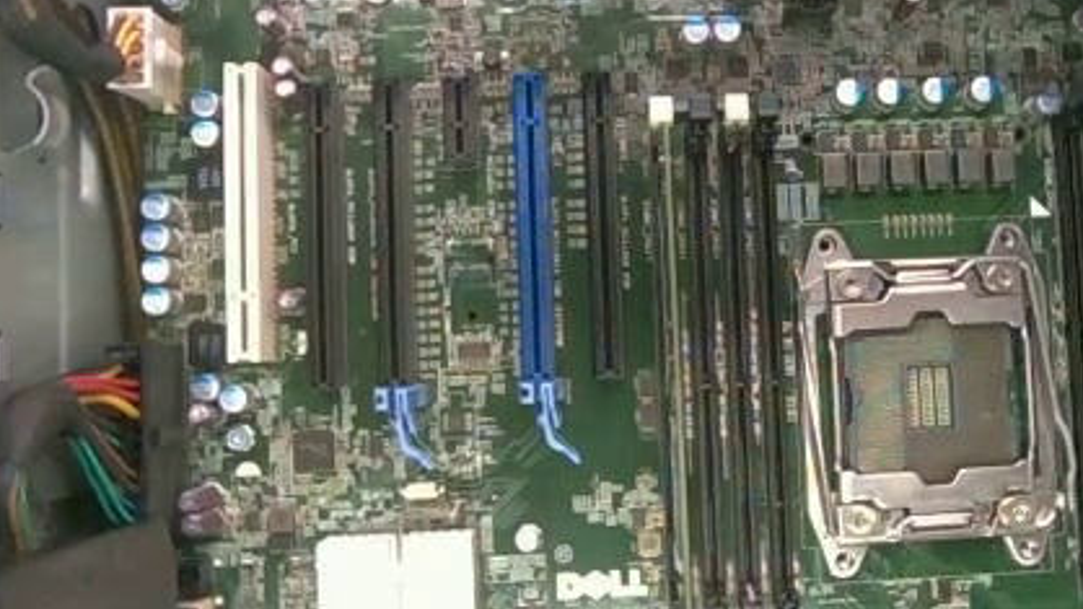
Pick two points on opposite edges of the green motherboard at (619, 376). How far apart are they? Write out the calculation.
Physical size ≈ 25.8 cm
Opposite edges: (193, 408), (1072, 342)
Apparent size = √((1072 - 193)² + (408 - 342)²) = 881 px
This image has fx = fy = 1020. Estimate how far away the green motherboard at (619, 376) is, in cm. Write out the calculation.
Distance = focal length × physical size / apparent size = 1020 × 25.8 / 881 = 29.9 cm
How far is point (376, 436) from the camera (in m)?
0.30
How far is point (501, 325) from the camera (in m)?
0.30
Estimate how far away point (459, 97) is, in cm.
30.1
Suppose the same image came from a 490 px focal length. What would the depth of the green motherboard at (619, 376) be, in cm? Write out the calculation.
Distance = focal length × physical size / apparent size = 490 × 25.8 / 881 = 14.3 cm
